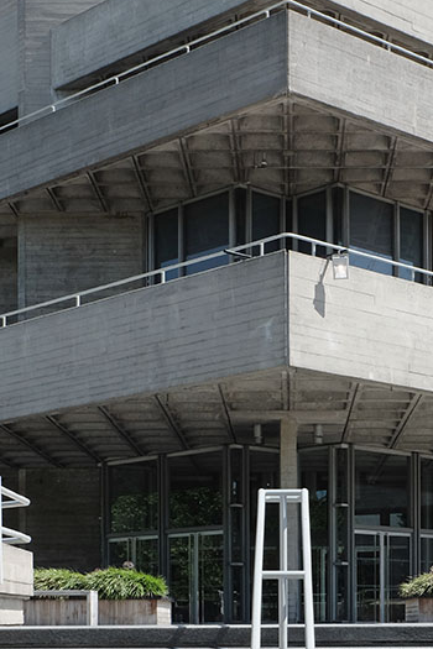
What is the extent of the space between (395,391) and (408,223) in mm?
5553

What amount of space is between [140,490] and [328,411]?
546 centimetres

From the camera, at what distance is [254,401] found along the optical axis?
883 inches

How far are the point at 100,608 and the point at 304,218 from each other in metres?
10.1

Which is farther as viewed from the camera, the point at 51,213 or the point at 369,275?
the point at 51,213

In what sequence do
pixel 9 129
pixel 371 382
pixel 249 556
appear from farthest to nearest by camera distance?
pixel 9 129, pixel 249 556, pixel 371 382

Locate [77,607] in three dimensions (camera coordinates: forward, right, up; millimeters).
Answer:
(17167, -1714, -3498)

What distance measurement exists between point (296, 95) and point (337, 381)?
453cm

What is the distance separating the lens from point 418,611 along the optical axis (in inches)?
725

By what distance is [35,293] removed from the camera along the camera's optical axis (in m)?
27.1

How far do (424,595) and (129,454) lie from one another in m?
10.4

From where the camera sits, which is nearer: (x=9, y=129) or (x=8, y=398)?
(x=8, y=398)

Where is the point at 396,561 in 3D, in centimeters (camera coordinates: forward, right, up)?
(2527, 332, -438)

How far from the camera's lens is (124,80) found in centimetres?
2568

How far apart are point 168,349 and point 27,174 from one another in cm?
580

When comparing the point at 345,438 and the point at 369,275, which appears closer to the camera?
the point at 369,275

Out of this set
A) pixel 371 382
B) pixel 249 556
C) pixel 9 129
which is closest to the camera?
pixel 371 382

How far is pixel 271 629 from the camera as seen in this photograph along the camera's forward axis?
35.2 feet

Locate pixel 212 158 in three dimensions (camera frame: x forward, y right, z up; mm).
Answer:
(24289, -77, 2950)

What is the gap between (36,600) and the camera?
1676 centimetres

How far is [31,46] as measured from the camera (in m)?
28.1

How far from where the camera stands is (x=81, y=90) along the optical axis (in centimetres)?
2762

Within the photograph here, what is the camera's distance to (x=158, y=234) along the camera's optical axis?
1054 inches
